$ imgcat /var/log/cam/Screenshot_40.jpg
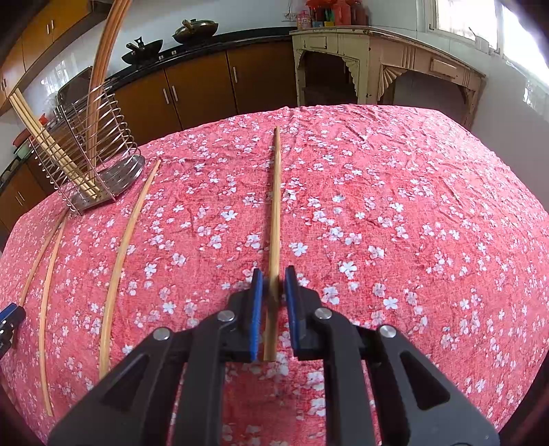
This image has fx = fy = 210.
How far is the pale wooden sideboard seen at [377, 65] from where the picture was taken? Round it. 42 centimetres
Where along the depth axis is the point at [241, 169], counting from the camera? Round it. 20 centimetres
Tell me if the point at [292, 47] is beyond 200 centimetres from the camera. no
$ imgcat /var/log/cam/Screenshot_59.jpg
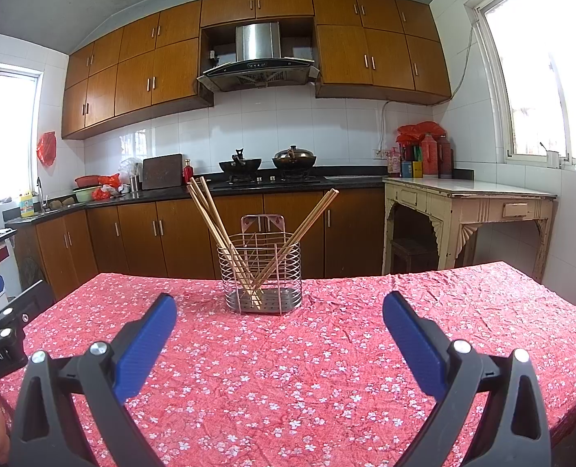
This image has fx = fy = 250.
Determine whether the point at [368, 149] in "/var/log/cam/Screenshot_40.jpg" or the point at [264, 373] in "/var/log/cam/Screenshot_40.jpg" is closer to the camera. the point at [264, 373] in "/var/log/cam/Screenshot_40.jpg"
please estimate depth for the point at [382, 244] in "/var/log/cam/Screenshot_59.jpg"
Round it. 153 centimetres
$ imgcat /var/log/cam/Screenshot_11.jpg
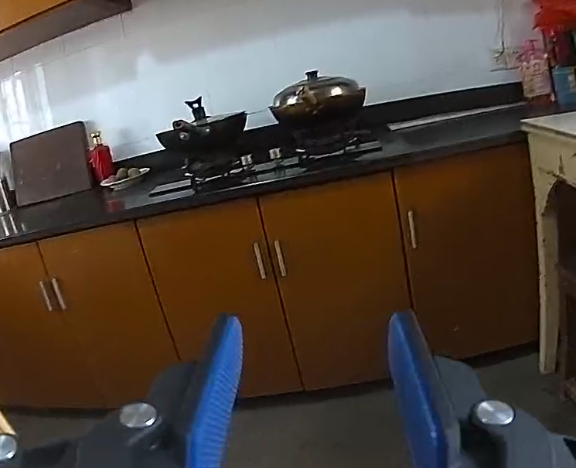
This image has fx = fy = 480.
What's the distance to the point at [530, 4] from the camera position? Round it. 148 centimetres
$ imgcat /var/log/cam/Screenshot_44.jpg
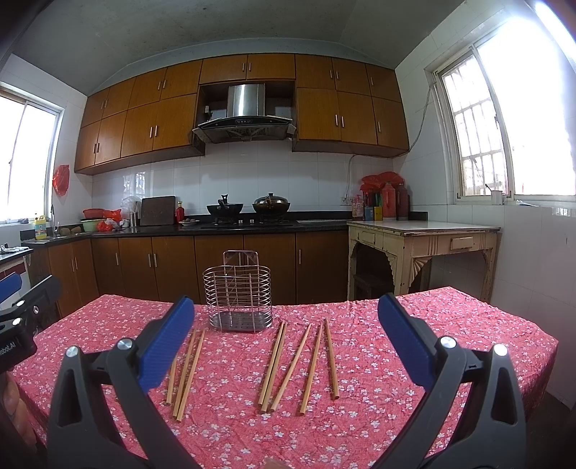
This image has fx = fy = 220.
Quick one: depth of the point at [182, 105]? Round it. 151 centimetres
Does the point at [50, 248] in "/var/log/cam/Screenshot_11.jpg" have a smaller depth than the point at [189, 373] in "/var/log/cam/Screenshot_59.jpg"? no
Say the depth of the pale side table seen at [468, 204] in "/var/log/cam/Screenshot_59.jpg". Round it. 69 centimetres
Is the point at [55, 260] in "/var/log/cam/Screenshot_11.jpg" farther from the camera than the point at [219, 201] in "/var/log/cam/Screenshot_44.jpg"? no
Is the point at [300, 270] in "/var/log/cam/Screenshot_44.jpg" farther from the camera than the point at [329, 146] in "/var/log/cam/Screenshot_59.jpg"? no
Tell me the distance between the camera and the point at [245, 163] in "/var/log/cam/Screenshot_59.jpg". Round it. 156 centimetres
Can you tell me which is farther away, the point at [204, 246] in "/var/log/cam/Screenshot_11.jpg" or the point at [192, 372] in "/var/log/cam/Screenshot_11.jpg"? the point at [204, 246] in "/var/log/cam/Screenshot_11.jpg"
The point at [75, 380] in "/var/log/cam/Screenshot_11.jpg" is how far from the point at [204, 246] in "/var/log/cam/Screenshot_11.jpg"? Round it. 73 centimetres
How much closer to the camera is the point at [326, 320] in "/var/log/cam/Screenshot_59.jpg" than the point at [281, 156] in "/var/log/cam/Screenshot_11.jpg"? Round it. 98 centimetres
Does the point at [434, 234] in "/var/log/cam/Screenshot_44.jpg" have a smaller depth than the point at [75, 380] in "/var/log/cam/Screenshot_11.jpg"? yes
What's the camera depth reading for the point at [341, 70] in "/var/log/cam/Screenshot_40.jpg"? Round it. 105 centimetres
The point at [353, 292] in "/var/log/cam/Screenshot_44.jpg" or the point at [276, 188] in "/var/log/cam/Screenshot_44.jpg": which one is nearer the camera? the point at [353, 292] in "/var/log/cam/Screenshot_44.jpg"
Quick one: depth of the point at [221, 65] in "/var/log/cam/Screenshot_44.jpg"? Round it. 149 centimetres
